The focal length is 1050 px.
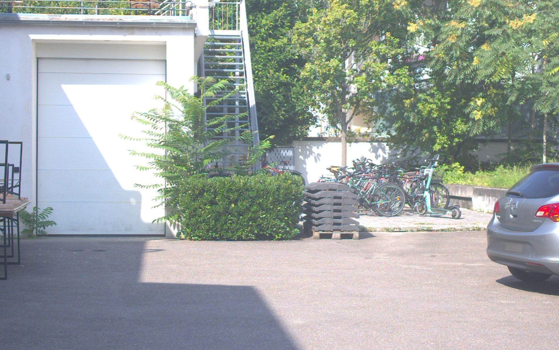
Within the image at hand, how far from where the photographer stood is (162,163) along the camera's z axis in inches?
786

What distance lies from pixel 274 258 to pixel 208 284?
3.32 meters

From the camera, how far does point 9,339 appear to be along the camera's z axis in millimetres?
8222

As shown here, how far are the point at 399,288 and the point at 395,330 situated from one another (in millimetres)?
2871

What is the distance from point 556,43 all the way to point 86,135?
11.2 metres

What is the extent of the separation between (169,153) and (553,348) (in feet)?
41.9

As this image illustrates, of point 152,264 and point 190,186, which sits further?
point 190,186

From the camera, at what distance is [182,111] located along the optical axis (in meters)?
19.5

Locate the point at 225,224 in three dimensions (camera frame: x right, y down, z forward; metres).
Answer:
(-0.91, 0.82, 17.51)

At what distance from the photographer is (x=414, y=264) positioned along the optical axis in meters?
14.6

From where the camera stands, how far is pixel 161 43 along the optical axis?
64.2ft

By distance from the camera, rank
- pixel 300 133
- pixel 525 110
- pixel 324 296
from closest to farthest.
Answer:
pixel 324 296 < pixel 525 110 < pixel 300 133

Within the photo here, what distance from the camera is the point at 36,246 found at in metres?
16.1

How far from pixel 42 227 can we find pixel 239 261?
618 centimetres

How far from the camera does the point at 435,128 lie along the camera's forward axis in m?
27.6

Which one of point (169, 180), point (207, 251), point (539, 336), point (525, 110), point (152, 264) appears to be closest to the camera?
point (539, 336)

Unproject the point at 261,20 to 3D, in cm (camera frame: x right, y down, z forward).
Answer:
(-53, -449, 3069)

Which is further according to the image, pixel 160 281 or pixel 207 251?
pixel 207 251

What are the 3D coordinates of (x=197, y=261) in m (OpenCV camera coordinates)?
(-1.12, 1.16, 14.26)

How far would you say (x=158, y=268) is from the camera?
1335 centimetres

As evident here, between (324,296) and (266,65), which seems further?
(266,65)

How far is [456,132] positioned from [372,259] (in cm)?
1305

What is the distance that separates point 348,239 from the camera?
18.2 meters
